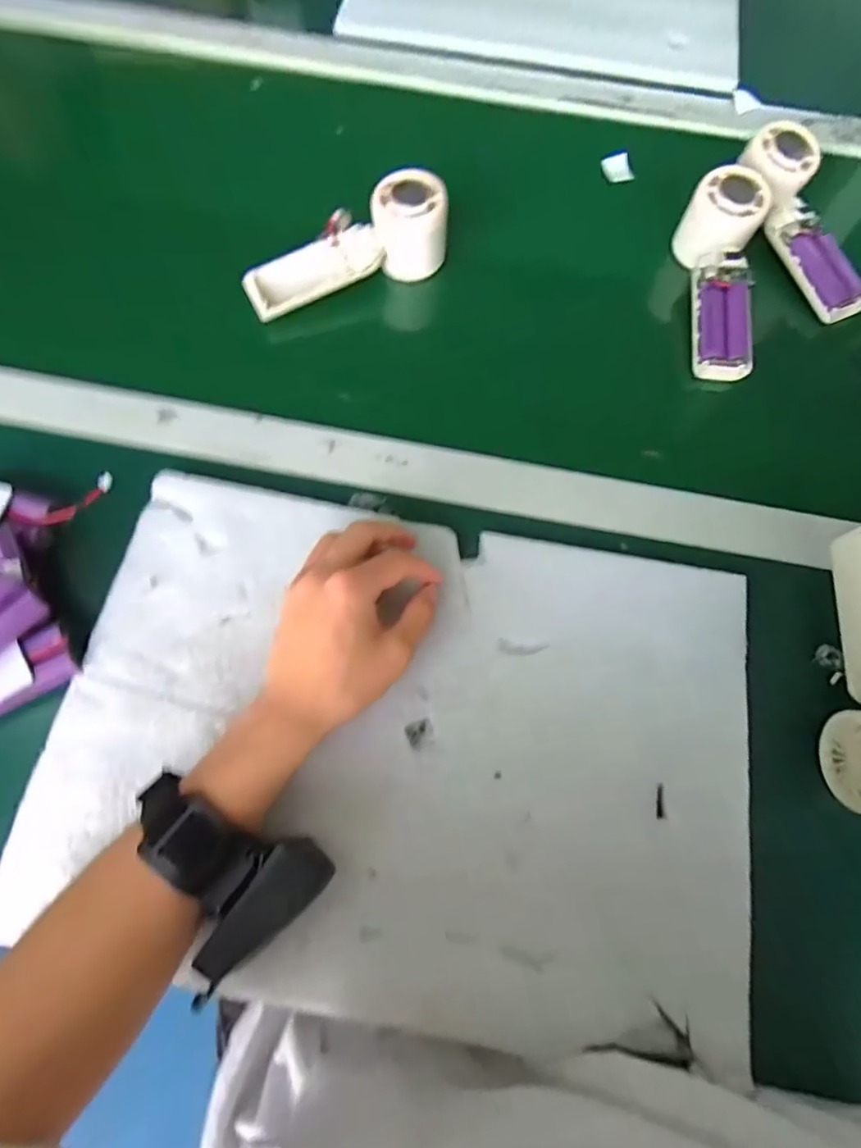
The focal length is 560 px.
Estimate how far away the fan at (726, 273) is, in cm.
44.9
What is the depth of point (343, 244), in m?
0.42
